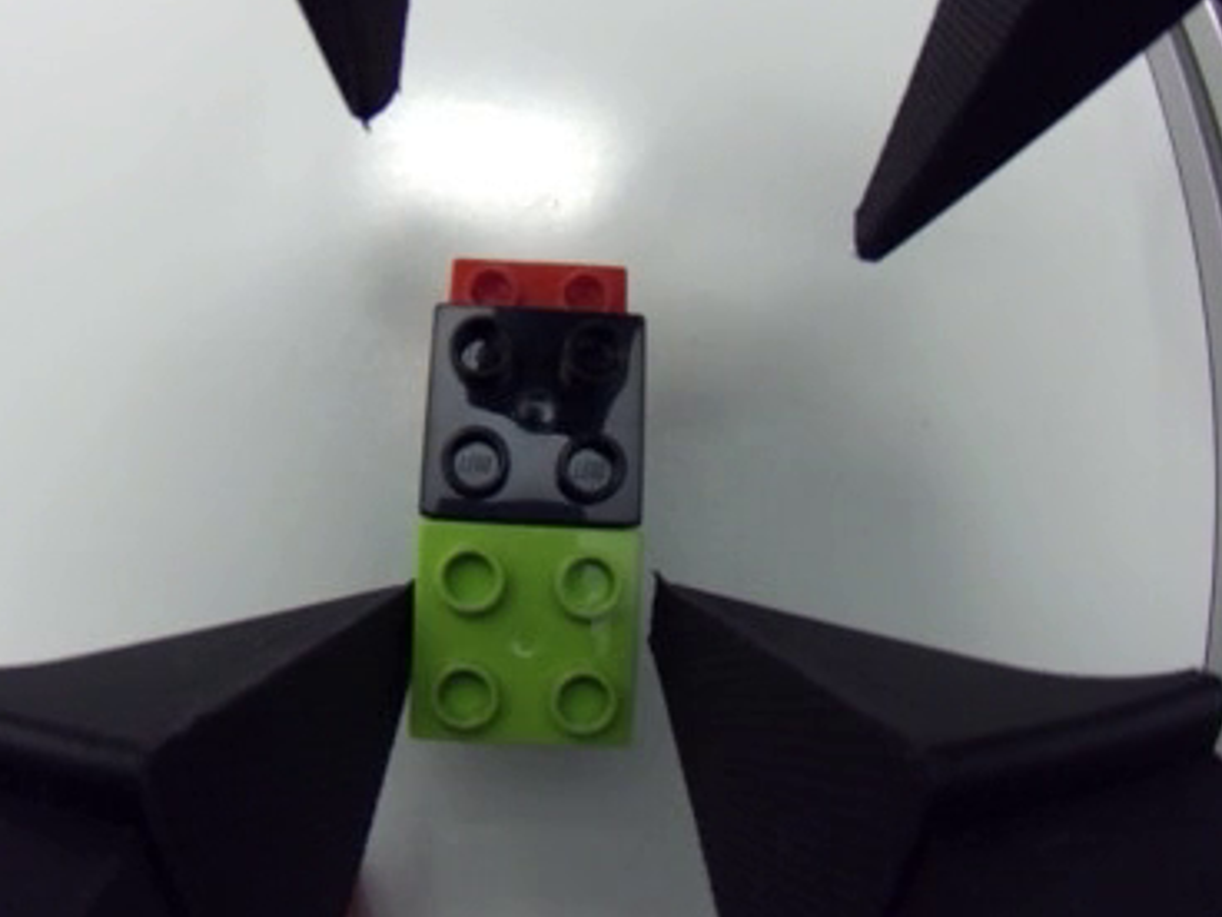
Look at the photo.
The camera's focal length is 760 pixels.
**Before the grasp: does the green brick at (529, 632) fit within a 2 inches grip aperture? (yes/no)**
Yes

**Give the 3D distance separating the table at (1, 257) and the green brick at (529, 632). Measure in inches. Answer in a sentence.**
I get 6.2 inches.

**Which is closer: the green brick at (529, 632), the table at (1, 257)? Answer in a sentence.**
Pretty sure it's the green brick.

